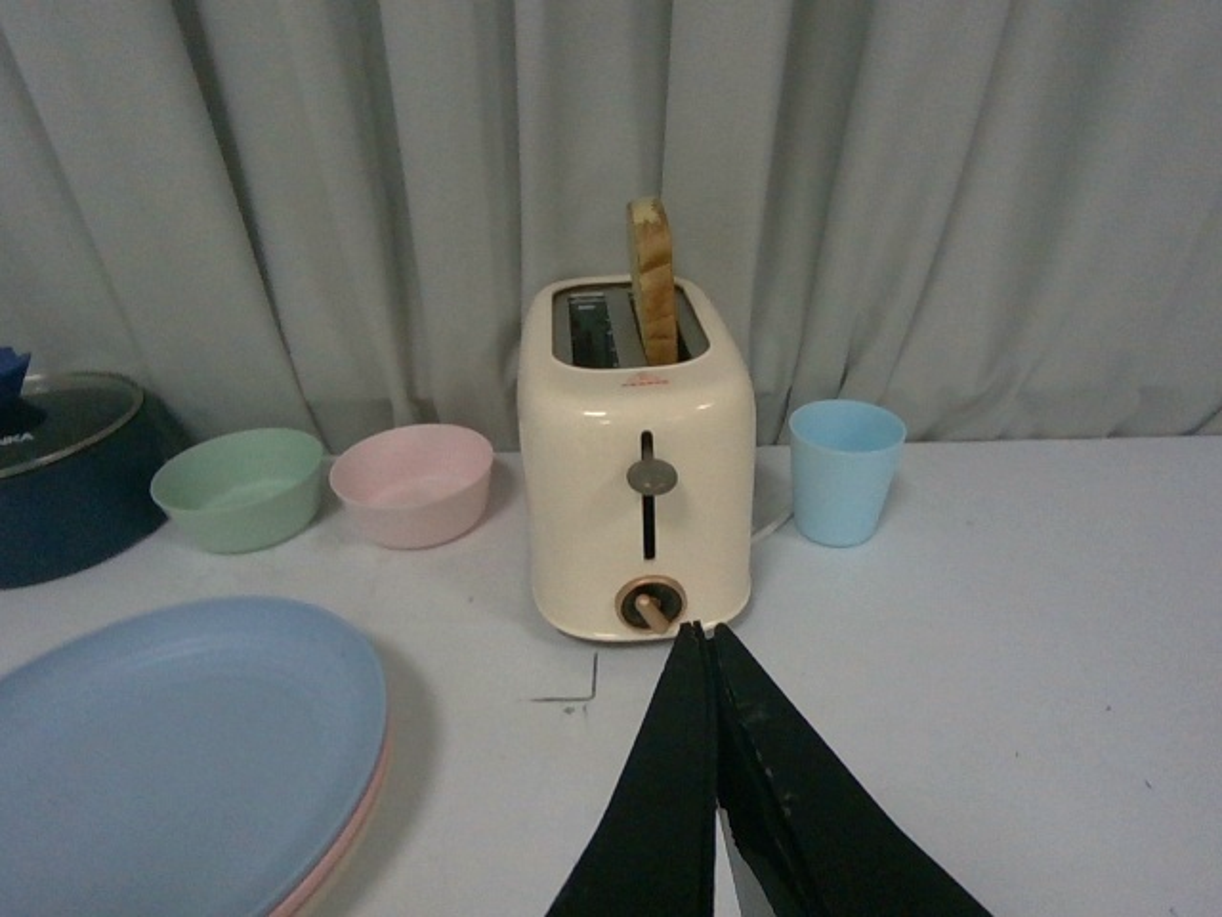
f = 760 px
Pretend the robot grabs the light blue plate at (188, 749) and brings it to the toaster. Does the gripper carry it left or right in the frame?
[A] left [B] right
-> B
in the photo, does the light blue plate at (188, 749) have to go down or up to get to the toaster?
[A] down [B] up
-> B
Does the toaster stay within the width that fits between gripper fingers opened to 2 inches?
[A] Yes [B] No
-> B
